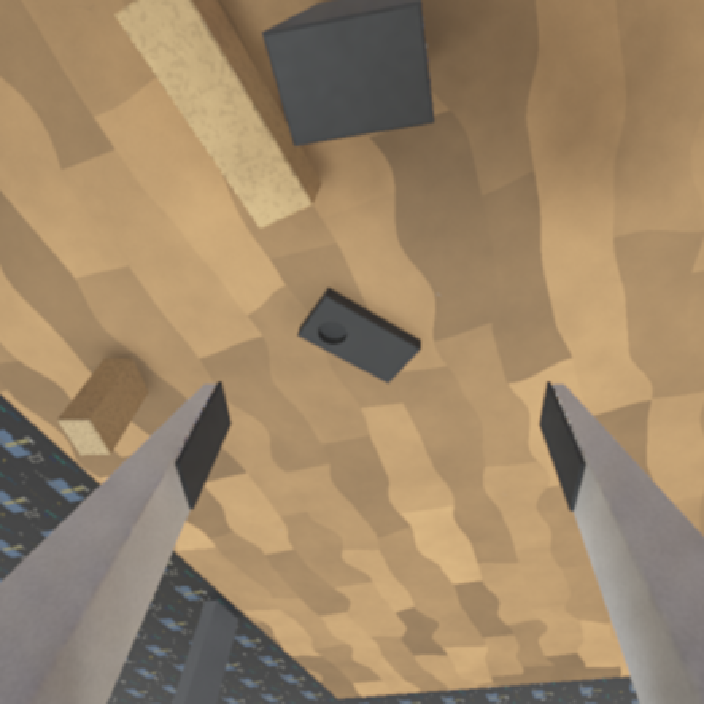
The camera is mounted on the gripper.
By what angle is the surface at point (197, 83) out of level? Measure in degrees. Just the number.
0

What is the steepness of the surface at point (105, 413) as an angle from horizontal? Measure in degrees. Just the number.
90

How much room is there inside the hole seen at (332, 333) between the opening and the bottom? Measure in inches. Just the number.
0.2

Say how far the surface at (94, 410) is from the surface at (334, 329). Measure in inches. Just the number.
5.2

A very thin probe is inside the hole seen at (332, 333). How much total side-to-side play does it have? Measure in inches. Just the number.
0.6

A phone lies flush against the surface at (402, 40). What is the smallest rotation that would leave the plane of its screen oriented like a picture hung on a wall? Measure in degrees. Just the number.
90

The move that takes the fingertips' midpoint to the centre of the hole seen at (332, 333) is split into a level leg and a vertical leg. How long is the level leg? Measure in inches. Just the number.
2.6

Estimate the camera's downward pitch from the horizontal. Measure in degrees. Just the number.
50

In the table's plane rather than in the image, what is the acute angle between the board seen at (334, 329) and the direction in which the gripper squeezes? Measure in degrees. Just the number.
35

